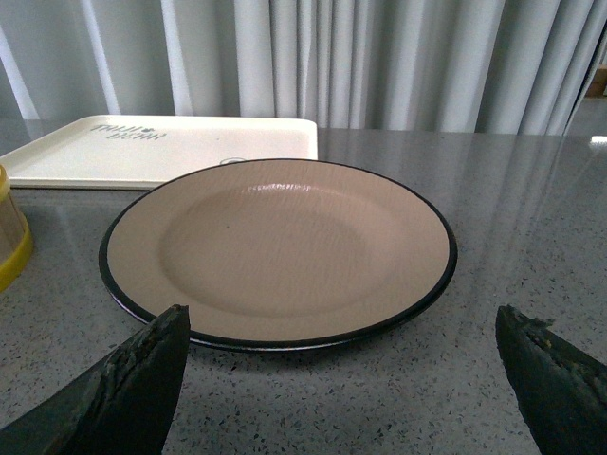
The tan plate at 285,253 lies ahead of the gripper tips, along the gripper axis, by 15 centimetres.
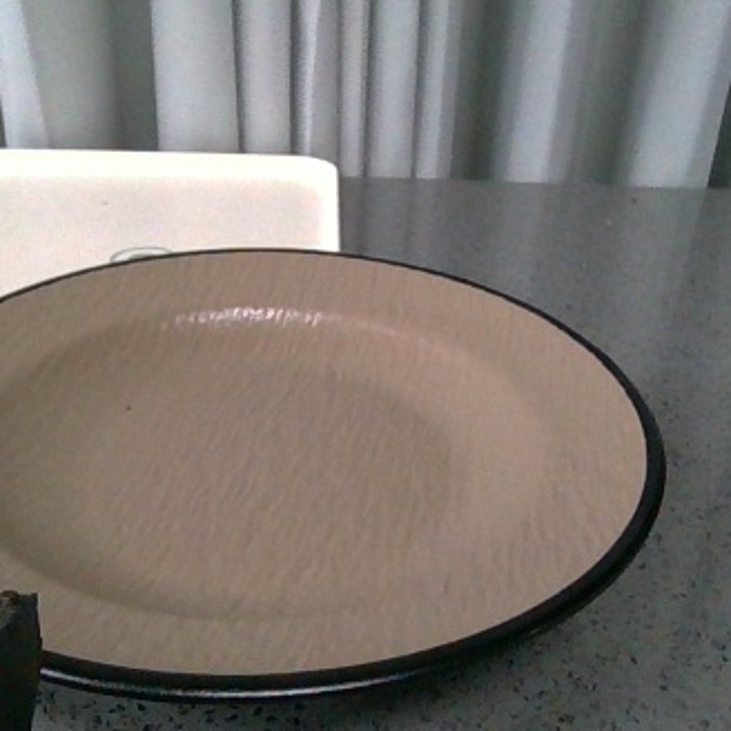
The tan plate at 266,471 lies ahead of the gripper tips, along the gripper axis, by 15 centimetres.
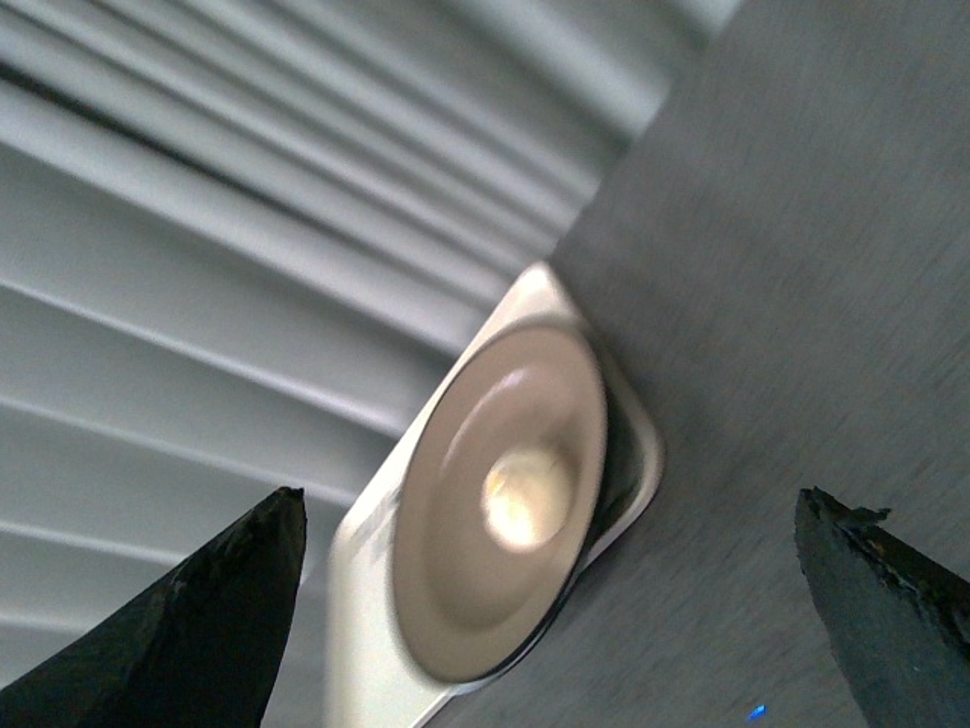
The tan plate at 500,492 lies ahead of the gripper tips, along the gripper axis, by 18 centimetres.
